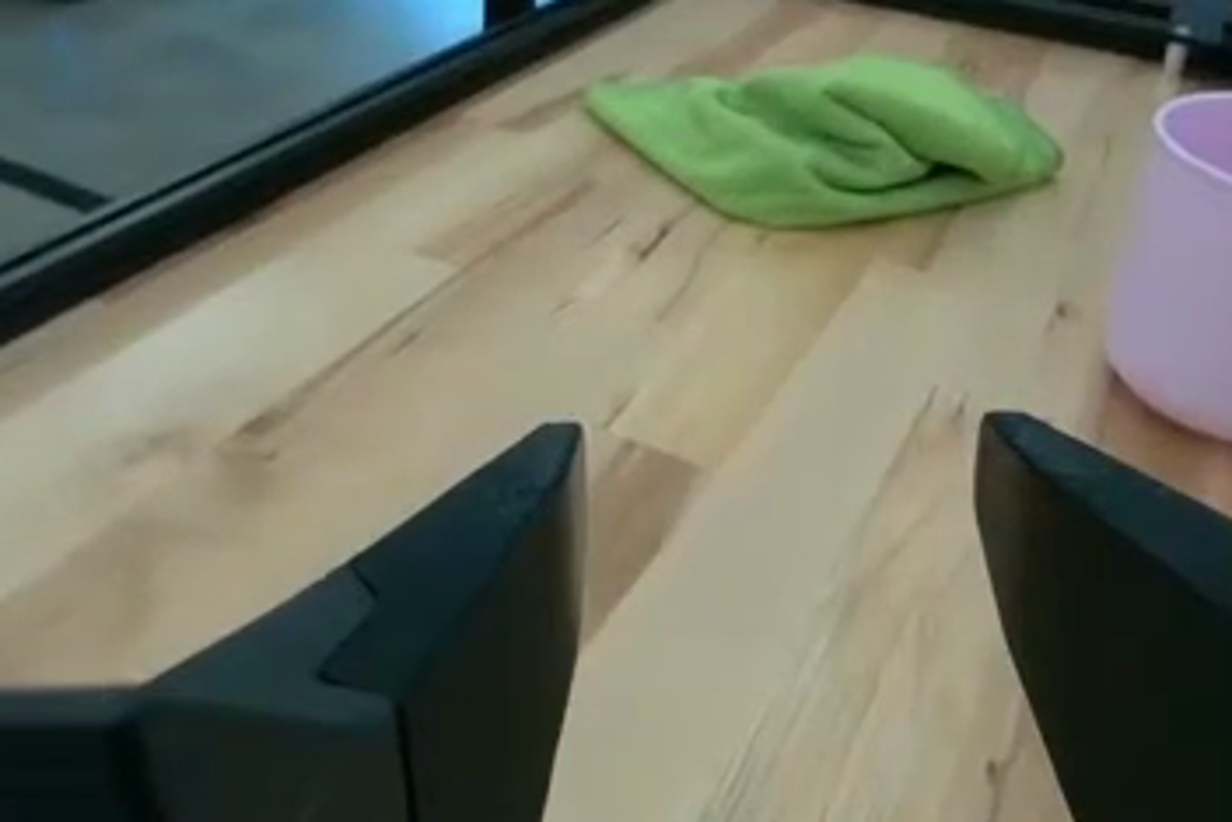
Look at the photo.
Q: Which side edge, right or left, would the green cloth at (859,138) leave the frame through if it took the longest horizontal path out?
A: left
Q: Which side edge of the image, right or left, would the green cloth at (859,138) reach first if pushed sideways along the shortest route out?
A: right
